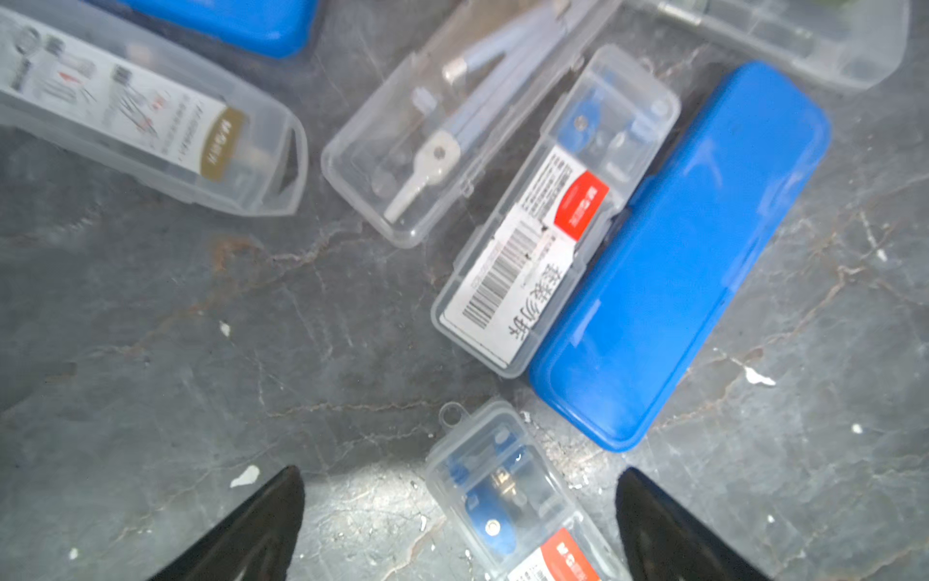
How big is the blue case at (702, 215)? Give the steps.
True size ≈ 15.7 cm
Opposite edges: (571, 421), (789, 81)
Size in pixels = sqrt((789 - 571)^2 + (421 - 81)^2) = 404 px
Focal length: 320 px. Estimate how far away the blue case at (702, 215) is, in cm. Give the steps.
Depth = focal length * true size / size in pixels = 320 * 15.7 / 404 = 12.4 cm
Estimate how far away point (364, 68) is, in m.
0.134
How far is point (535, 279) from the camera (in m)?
0.121
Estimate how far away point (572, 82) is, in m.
0.142
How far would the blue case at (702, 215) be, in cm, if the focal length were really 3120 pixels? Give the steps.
Depth = focal length * true size / size in pixels = 3120 * 15.7 / 404 = 121.2 cm
